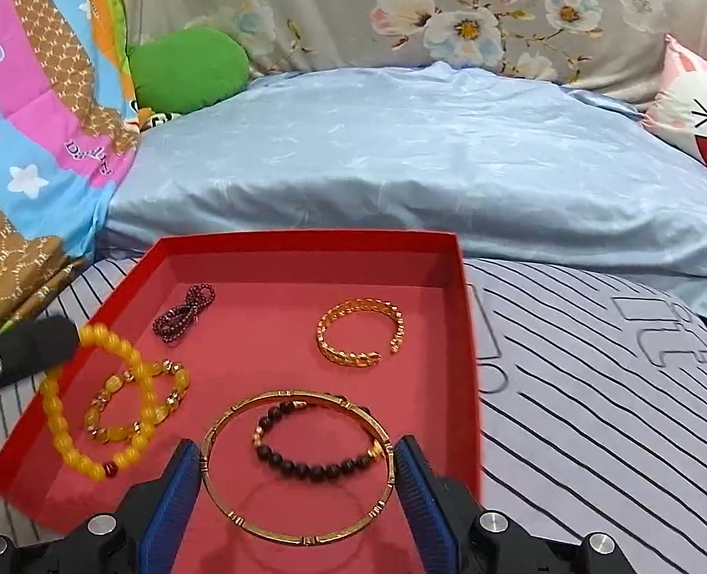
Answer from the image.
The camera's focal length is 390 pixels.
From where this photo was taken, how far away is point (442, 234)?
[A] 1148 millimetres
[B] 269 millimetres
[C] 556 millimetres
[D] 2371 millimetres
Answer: B
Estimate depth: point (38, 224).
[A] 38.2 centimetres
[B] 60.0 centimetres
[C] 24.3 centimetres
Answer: A
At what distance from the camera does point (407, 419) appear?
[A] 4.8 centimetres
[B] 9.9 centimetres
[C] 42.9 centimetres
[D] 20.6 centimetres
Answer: D
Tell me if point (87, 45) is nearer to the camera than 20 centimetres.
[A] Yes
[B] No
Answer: B
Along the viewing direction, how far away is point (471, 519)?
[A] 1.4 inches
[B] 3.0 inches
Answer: B
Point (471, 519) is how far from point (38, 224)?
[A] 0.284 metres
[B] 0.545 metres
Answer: B
